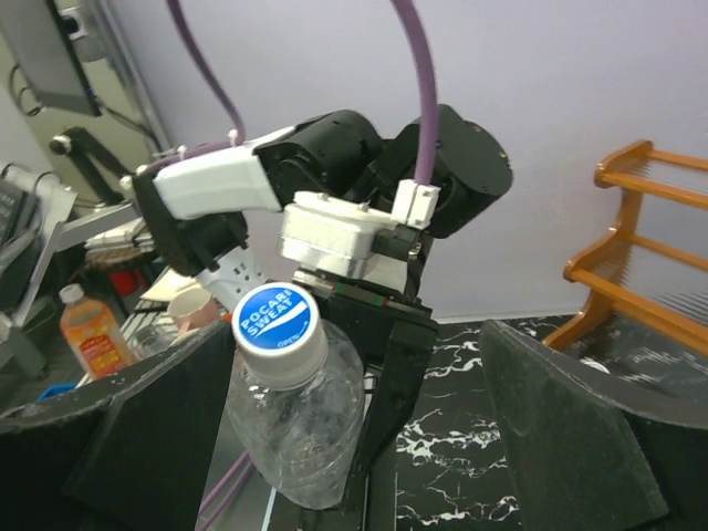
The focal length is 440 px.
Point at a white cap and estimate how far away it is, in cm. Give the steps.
Location: (277, 323)
Edges: (265, 284), (295, 386)
Apparent size = sqrt((295 - 265)**2 + (386 - 284)**2) = 106 px
Physical size ~ 3.7 cm
Distance from the camera = focal length * physical size / apparent size = 440 * 3.7 / 106 = 15.4 cm
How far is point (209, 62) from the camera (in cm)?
63.9
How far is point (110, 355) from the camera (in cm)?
77.4
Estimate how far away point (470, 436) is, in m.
0.61
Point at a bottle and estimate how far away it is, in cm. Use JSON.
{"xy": [90, 326], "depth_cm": 74.5}
